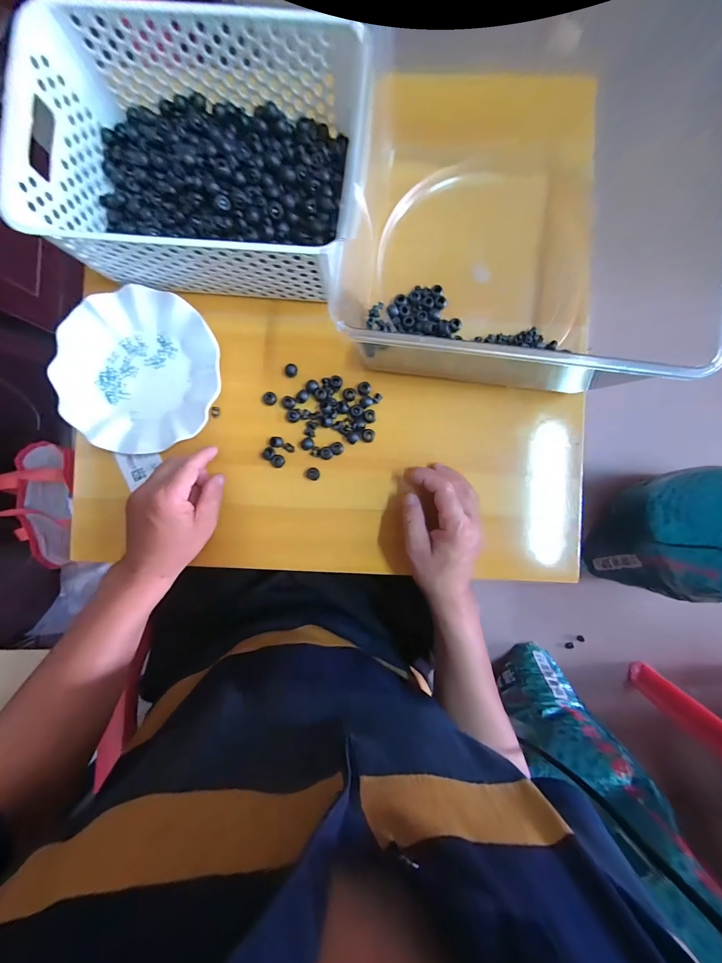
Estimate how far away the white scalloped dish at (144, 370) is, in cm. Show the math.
Endpoints: (47, 370), (220, 370)
Actual span ≈ 19.8 cm
Span in pixels = 220 - 47 = 173 px
Focal length ≈ 340 px
Distance = focal length × actual span / span in pixels = 340 × 19.8 / 173 = 38.9 cm
